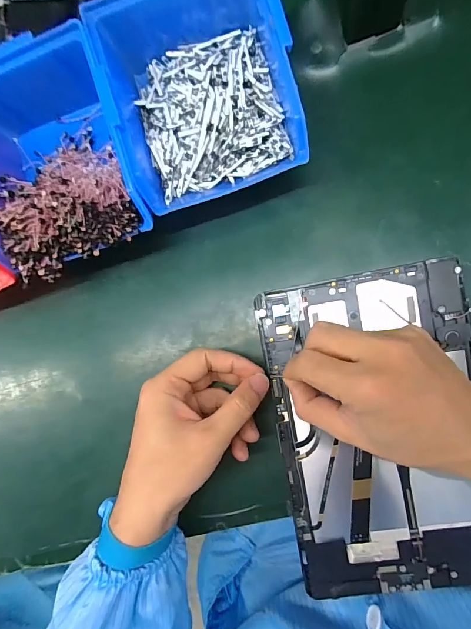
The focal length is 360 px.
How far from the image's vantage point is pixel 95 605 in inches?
8.68

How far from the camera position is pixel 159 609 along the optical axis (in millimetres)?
232

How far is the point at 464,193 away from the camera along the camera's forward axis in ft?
0.912

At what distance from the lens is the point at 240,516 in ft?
0.966

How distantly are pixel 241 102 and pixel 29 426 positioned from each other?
329mm

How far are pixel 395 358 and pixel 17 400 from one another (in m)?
0.329

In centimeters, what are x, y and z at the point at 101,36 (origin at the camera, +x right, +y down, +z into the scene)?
(-8.9, -18.7, 28.1)

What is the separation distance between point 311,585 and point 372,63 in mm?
411

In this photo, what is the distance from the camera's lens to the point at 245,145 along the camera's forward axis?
0.289m

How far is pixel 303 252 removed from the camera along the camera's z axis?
299mm

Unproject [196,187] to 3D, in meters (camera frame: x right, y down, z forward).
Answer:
(-0.029, -0.098, 0.304)

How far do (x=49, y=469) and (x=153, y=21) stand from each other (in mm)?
381

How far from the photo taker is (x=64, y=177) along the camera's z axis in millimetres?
307

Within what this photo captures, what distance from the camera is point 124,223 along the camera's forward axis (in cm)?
28.1

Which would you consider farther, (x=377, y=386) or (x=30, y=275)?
(x=30, y=275)

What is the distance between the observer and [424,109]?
0.294m

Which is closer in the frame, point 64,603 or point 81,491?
point 64,603

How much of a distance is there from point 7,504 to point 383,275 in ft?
1.296

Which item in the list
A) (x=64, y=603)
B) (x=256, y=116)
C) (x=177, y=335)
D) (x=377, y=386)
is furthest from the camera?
(x=177, y=335)

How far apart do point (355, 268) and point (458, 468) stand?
166mm

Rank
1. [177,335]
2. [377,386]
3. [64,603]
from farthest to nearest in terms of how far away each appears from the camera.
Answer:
[177,335] > [64,603] > [377,386]

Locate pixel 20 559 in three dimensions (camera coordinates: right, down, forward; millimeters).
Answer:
(-198, 228, 328)

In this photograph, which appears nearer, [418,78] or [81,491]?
[418,78]
